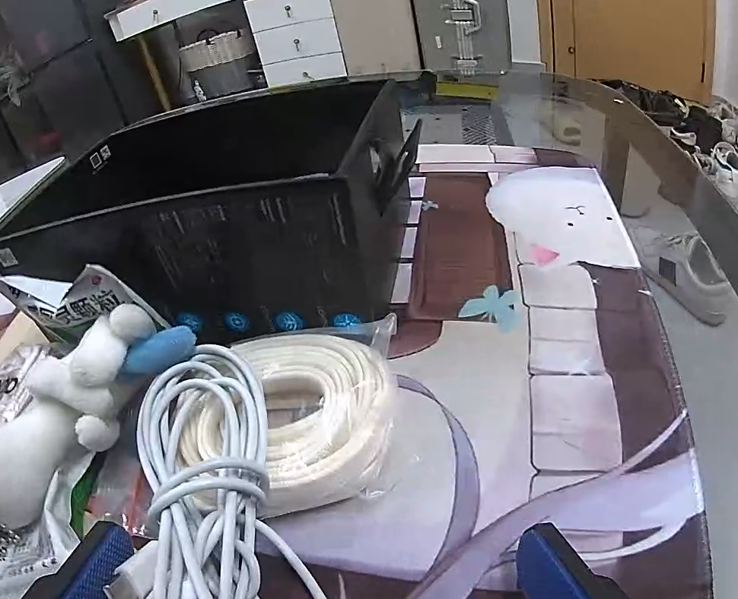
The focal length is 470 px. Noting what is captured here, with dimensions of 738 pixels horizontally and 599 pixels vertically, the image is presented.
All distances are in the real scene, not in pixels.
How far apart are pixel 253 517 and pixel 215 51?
213.8cm

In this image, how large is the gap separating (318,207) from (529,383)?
0.303 ft

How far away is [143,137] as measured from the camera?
0.247m

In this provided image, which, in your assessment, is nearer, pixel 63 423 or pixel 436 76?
pixel 63 423

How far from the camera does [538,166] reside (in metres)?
0.288

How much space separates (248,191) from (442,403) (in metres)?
0.093

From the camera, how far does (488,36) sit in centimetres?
154.0

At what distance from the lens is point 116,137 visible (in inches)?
9.78

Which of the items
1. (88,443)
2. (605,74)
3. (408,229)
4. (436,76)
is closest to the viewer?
(88,443)

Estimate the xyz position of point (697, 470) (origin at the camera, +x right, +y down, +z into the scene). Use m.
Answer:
(0.112, 0.049, 0.120)

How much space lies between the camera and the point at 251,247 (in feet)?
0.488

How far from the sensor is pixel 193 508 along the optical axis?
10.6 centimetres

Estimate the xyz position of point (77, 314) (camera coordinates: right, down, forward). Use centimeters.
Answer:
(-10.6, 0.1, 14.9)

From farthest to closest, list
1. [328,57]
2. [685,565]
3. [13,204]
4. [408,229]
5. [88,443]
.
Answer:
[328,57] > [13,204] > [408,229] > [88,443] > [685,565]

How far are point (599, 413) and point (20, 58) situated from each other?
9.061ft

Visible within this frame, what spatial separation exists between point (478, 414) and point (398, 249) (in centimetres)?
9.2

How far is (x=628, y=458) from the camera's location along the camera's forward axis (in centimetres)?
12.9

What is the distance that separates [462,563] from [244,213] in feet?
0.396

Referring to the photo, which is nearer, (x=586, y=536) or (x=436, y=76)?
(x=586, y=536)

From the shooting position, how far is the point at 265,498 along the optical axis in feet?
0.370

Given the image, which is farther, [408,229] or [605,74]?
[605,74]

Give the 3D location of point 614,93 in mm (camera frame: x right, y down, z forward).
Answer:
(281, -252, 450)

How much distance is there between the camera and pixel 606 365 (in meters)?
0.159
